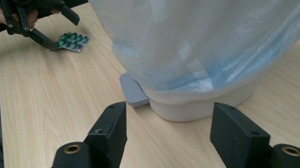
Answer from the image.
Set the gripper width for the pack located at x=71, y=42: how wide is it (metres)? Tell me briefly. Best guess: 0.063 metres.
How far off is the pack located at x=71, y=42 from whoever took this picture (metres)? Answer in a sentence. The pack located at x=71, y=42 sits about 0.416 metres away.
